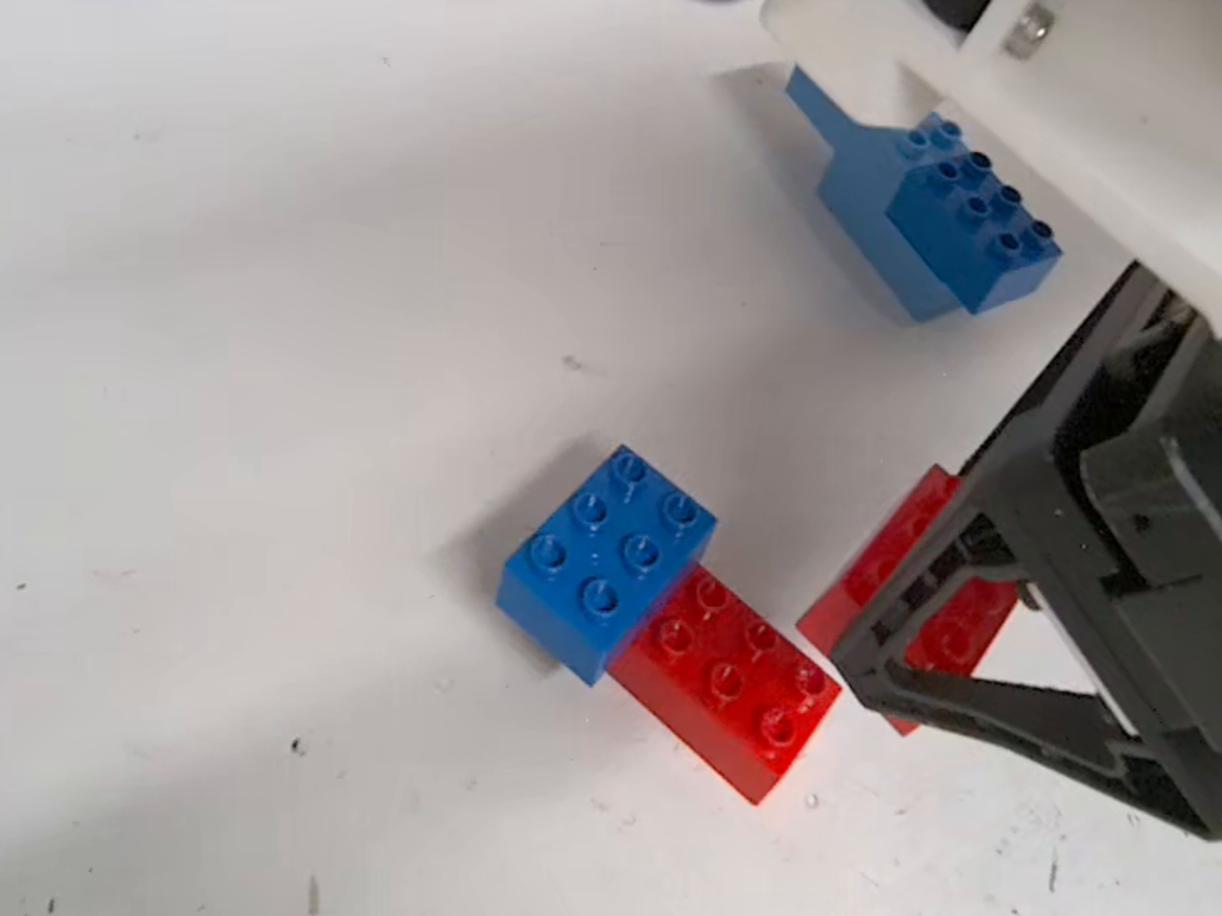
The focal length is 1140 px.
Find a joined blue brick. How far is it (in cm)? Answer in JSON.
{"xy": [612, 550], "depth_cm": 28.1}
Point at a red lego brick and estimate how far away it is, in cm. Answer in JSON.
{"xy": [714, 670], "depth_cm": 28.3}
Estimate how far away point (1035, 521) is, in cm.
18.3
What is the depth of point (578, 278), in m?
0.38
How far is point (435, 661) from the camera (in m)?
0.29
